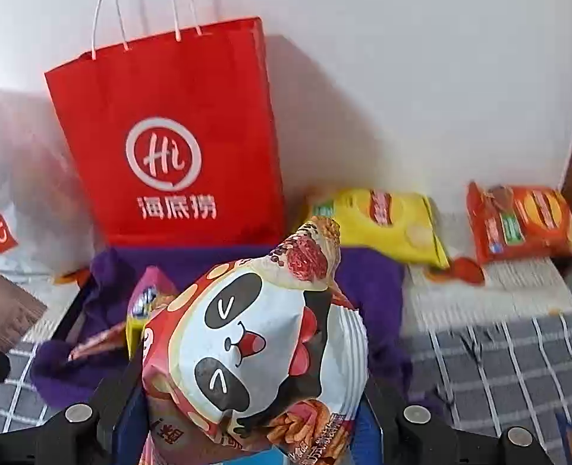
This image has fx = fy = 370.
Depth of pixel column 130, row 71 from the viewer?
30.0cm or so.

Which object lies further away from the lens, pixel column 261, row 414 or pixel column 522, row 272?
Looks like pixel column 522, row 272.

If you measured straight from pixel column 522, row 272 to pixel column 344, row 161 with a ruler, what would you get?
About 28.2cm apart.

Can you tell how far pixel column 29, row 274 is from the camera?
The camera is 43.2cm from pixel column 29, row 274.

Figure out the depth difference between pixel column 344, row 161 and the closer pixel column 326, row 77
Approximately 6.7cm.

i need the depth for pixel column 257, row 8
35.7cm.

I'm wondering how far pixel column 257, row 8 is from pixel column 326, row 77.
It's about 11.5cm.

